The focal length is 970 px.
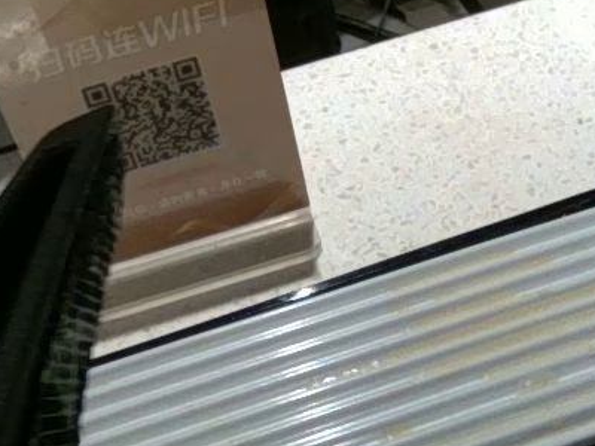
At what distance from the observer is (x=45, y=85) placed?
1.136ft

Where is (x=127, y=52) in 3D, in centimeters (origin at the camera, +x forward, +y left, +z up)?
(34.6, 6.1, 6.1)

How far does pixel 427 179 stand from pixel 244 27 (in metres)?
0.111

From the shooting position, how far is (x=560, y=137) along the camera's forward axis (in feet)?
1.382

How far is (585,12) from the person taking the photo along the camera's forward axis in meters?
0.478

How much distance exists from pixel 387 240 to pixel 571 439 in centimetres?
23.3

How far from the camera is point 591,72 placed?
445mm

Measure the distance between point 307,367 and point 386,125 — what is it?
0.903ft

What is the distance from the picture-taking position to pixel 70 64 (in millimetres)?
344

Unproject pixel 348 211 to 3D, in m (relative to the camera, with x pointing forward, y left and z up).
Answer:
(0.409, -0.021, 0.005)

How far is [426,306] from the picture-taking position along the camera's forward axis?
7.36 inches

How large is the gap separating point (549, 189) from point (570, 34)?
4.16 inches

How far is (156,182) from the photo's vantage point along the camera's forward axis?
15.20 inches

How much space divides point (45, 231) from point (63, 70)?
0.250 m

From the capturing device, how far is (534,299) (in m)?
0.184

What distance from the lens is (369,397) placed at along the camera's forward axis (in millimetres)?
174

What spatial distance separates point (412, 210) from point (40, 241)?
30.8 centimetres

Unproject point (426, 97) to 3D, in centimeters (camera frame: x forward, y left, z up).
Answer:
(45.3, -5.9, 5.8)
